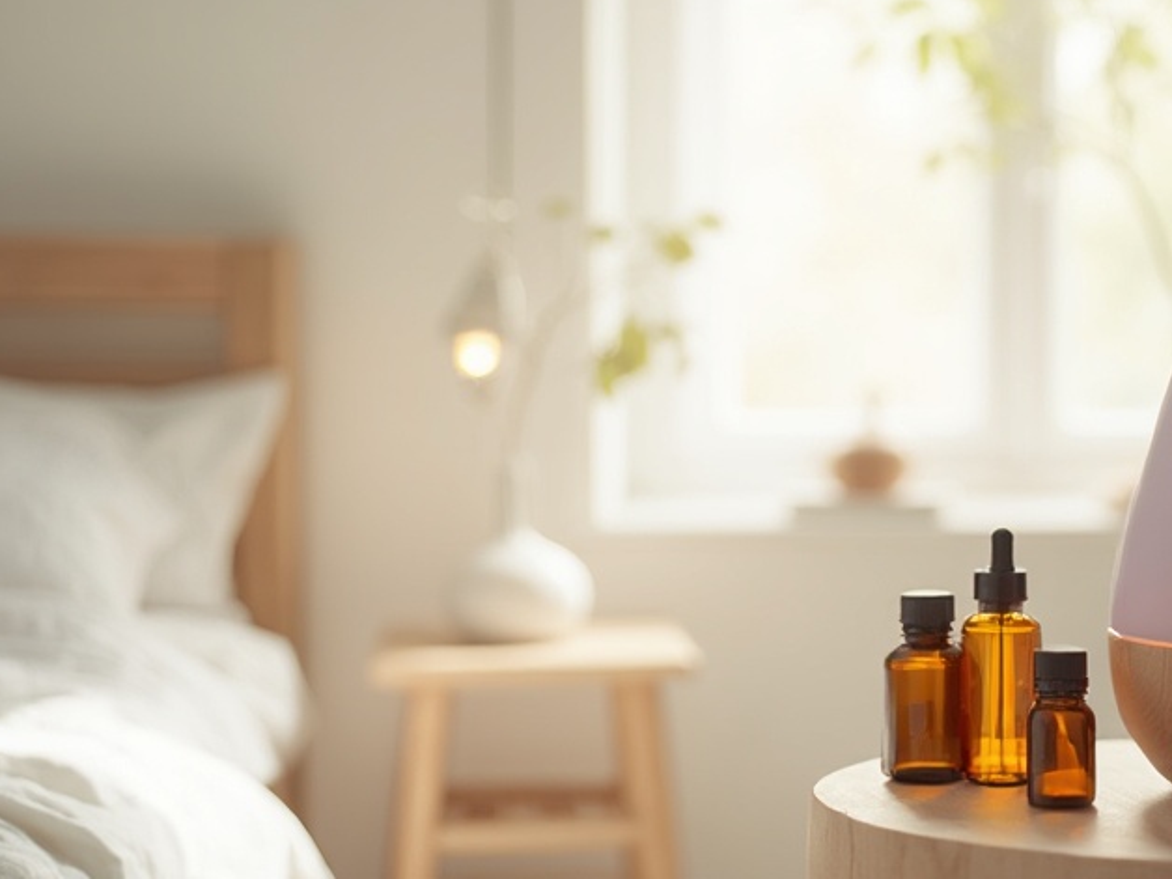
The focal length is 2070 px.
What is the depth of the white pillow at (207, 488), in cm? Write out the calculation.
Edge pixels: (186, 383), (185, 610)
Physical span ≈ 28.5 cm
Span in the image = √((186 - 185)² + (610 - 383)²) = 227 px
Depth = focal length · physical span / span in the image = 2070 · 28.5 / 227 = 259.9 cm
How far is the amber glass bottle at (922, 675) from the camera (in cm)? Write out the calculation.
Edge pixels: (923, 590), (922, 784)
Physical span ≈ 11.7 cm
Span in the image = √((923 - 922)² + (784 - 590)²) = 194 px
Depth = focal length · physical span / span in the image = 2070 · 11.7 / 194 = 124.8 cm
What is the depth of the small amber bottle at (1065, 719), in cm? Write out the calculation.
Edge pixels: (1061, 648), (1060, 809)
Physical span ≈ 9.2 cm
Span in the image = √((1061 - 1060)² + (809 - 648)²) = 161 px
Depth = focal length · physical span / span in the image = 2070 · 9.2 / 161 = 118.3 cm
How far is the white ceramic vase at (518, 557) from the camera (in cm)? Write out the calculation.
Edge pixels: (512, 457), (512, 642)
Physical span ≈ 22.2 cm
Span in the image = 642 - 457 = 185 px
Depth = focal length · physical span / span in the image = 2070 · 22.2 / 185 = 248.4 cm
